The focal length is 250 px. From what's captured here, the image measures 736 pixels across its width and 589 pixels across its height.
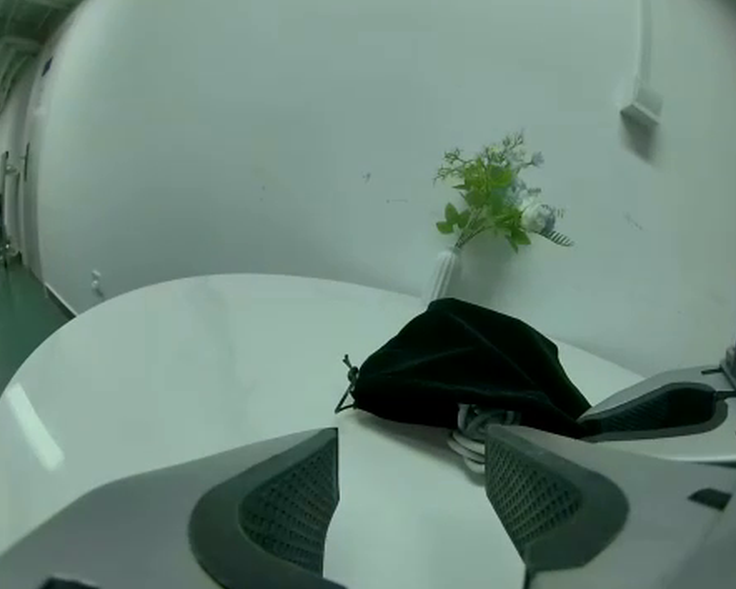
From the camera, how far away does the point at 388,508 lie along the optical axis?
132 mm

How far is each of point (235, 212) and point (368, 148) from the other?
0.38m

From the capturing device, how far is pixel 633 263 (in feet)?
1.29

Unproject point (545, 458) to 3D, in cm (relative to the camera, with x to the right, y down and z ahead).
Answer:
(4.8, 4.6, 5.1)

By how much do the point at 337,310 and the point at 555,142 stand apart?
1.804 ft

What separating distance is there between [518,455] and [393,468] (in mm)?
131

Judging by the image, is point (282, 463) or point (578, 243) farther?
point (578, 243)

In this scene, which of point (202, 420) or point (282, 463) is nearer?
point (282, 463)

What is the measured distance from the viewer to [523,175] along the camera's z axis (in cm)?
43.0

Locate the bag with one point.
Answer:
(463, 363)

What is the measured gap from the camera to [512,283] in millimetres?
487

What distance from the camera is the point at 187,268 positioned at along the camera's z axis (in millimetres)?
719

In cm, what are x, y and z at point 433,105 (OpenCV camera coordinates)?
(12.1, -39.3, 44.3)

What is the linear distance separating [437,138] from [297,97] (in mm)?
342

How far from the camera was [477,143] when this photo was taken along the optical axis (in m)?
0.44

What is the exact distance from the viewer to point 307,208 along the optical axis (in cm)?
56.8

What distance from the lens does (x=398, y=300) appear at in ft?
1.63

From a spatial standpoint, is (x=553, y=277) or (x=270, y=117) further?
(x=270, y=117)
